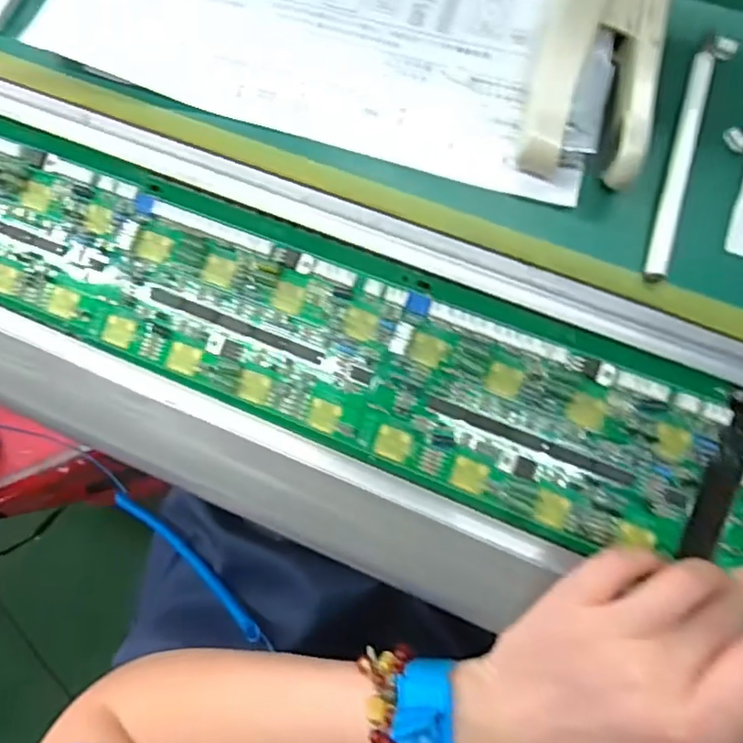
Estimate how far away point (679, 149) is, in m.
0.266
